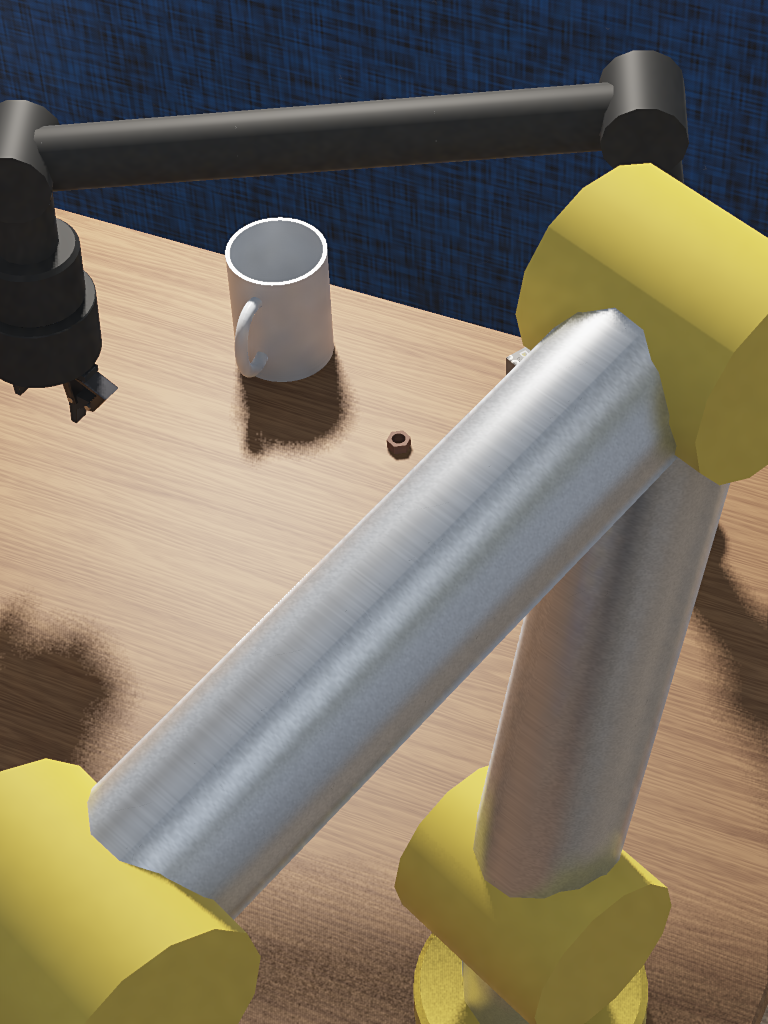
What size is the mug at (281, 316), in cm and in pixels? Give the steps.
Physical span ≈ 12.8 cm
Edge pixels: (272, 218), (288, 381)
Apparent span = √((288 - 272)² + (381 - 218)²) = 164 px
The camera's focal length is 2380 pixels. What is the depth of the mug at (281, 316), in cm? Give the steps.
Depth = focal length × physical span / apparent span = 2380 × 12.8 / 164 = 185.8 cm
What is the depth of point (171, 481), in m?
1.805
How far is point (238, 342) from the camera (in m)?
1.804
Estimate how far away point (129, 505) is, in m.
1.790
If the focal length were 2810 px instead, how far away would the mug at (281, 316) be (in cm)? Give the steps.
Depth = focal length × physical span / apparent span = 2810 × 12.8 / 164 = 219.3 cm
